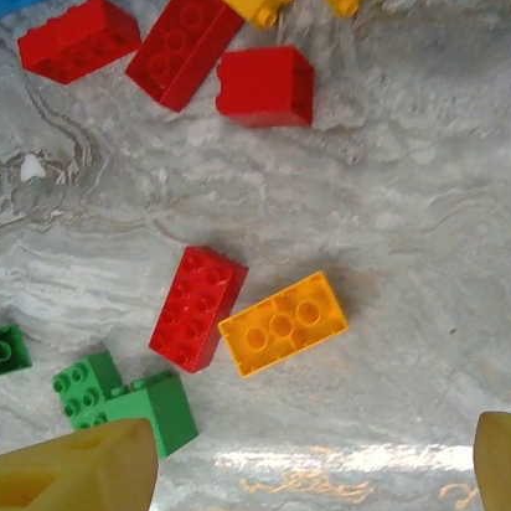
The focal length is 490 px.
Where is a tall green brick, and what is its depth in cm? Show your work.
Position in the image: (155, 398)
Edges: (137, 380), (163, 456)
Span in the image = √((163 − 137)² + (456 − 380)²) = 80 px
Real span ≈ 4.3 cm
Depth = focal length × real span ÷ span in the image = 490 × 4.3 ÷ 80 = 26.3 cm
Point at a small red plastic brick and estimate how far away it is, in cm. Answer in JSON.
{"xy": [197, 25], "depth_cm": 25.5}
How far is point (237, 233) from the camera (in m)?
0.274
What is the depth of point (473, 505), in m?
0.236
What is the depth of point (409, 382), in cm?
24.4
